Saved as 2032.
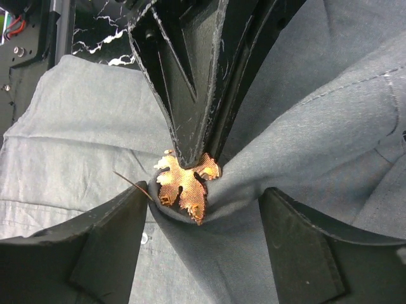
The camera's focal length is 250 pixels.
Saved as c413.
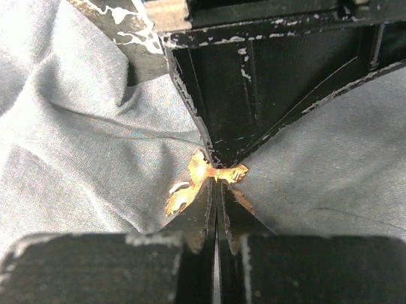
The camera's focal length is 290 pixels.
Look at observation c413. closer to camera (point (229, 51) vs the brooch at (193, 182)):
point (229, 51)
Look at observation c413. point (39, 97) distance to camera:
13.4 centimetres
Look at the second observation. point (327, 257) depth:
3.2 centimetres
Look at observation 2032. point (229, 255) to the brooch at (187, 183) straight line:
6.6 centimetres
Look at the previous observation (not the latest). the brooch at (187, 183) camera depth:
13.4 centimetres
